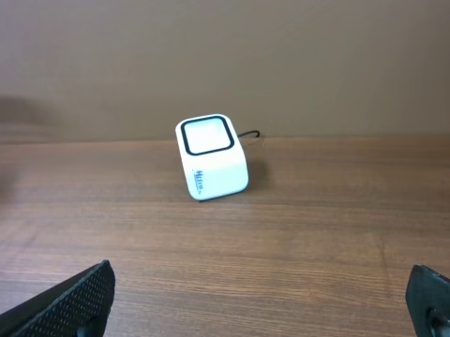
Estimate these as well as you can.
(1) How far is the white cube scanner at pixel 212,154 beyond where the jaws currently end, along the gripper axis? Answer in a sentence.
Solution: Depth-wise, along the approach, the white cube scanner at pixel 212,154 lies in front of the fingers by 12.9 in.
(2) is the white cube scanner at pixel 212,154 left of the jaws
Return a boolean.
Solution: True
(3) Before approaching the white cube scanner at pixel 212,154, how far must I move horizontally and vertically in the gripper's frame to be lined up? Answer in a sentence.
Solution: The sideways and vertical offset from the gripper's axis to the white cube scanner at pixel 212,154 is 2.8 in left and 3.6 in down.
